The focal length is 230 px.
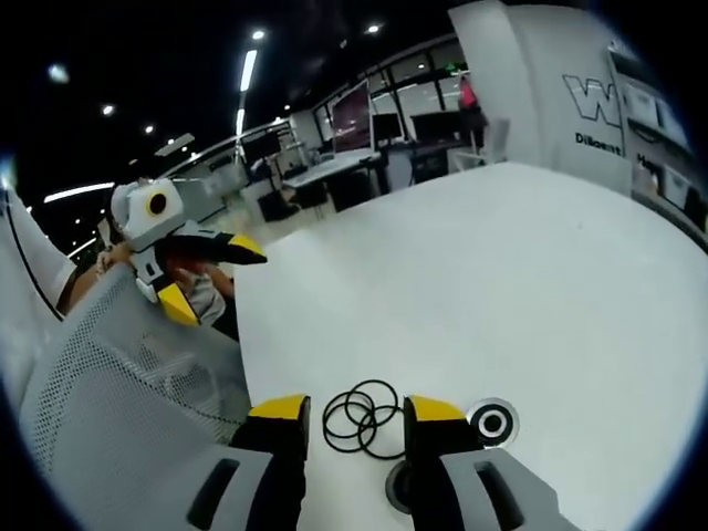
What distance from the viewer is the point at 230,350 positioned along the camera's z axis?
0.261 meters

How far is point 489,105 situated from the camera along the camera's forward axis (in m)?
1.481

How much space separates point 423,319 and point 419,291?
0.045 meters

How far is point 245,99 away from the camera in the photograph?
2.875m

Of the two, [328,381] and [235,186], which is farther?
[235,186]

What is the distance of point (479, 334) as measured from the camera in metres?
0.198

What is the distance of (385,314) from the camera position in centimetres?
25.2

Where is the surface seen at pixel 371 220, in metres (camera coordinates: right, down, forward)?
(0.029, -0.132, 0.486)

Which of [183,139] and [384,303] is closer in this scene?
[384,303]

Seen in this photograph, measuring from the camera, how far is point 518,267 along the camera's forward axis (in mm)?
256

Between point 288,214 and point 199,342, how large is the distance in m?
3.516

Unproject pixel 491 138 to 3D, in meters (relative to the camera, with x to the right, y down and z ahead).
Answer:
(1.237, -1.326, 1.597)

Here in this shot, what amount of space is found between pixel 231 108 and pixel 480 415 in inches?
196.12

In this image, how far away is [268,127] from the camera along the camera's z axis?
3946 mm

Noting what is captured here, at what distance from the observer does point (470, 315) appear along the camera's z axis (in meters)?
0.219

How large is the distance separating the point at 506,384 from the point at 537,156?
225.9 centimetres

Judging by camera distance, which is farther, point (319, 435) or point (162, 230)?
point (162, 230)
